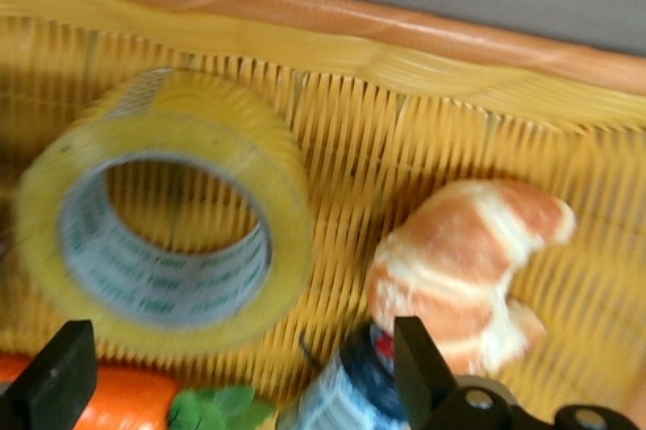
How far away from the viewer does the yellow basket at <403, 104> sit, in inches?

Around 8.4 in.

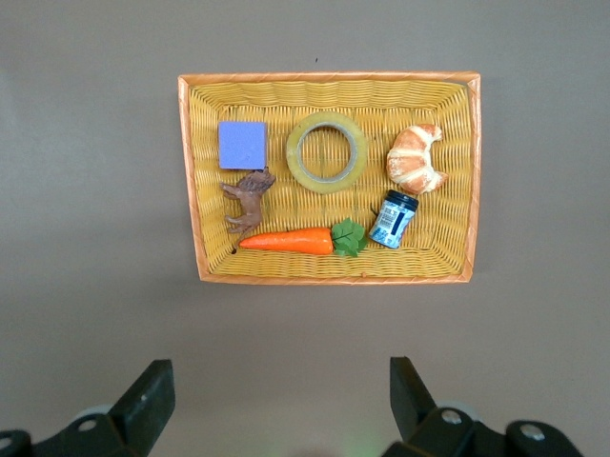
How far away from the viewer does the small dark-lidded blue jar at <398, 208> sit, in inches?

Around 20.5 in.

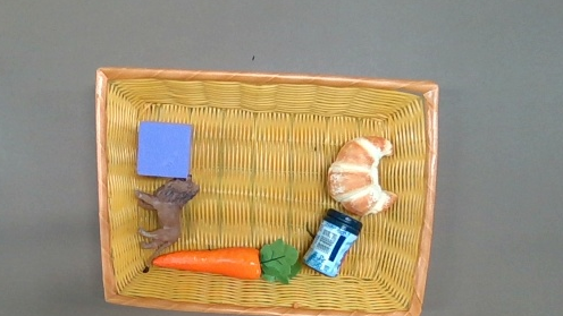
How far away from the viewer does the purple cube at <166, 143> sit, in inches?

Around 19.8 in.

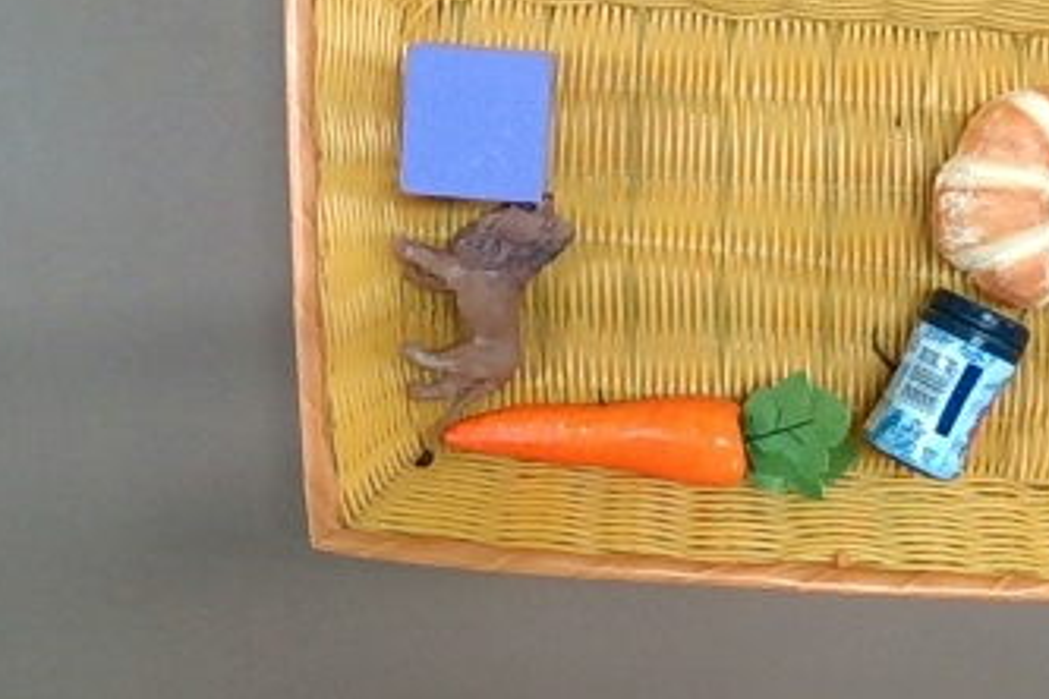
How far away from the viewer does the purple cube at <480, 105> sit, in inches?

Around 19.7 in.

